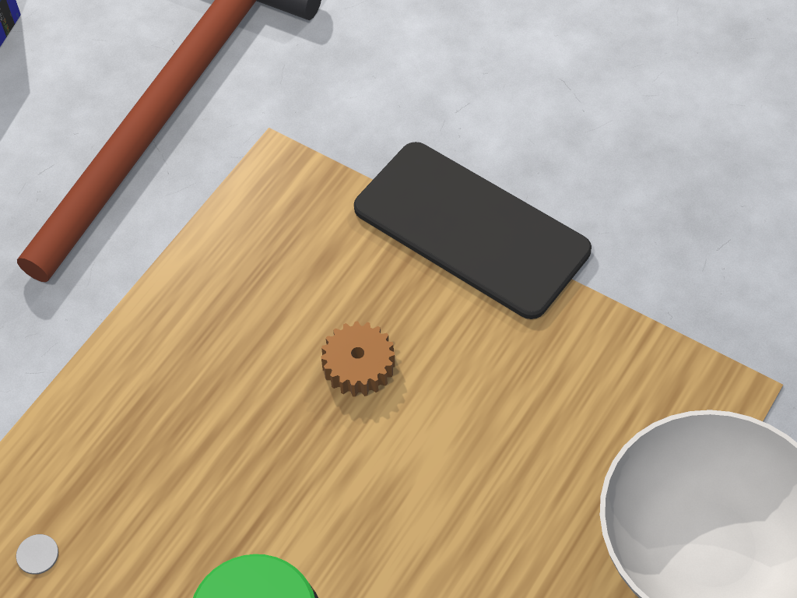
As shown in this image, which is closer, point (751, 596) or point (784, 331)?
point (751, 596)

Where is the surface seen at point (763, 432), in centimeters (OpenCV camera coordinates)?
(21.8, 8.0, 86.8)

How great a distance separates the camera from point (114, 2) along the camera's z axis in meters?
1.119

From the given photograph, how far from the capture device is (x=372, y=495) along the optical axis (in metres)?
0.893

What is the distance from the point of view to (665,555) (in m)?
0.865

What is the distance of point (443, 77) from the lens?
3.519 feet

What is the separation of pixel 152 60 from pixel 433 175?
0.240 m

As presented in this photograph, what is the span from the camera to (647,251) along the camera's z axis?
98.7cm

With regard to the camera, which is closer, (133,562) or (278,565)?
(278,565)

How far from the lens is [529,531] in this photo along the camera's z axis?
879 mm

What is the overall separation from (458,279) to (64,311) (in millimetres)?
265

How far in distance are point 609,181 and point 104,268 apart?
1.165ft

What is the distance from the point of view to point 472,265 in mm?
972

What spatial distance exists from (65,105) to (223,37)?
4.98 inches

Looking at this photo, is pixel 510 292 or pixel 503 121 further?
pixel 503 121

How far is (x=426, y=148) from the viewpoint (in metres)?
1.025

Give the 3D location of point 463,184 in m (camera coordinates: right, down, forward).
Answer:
(0.045, -0.079, 1.008)
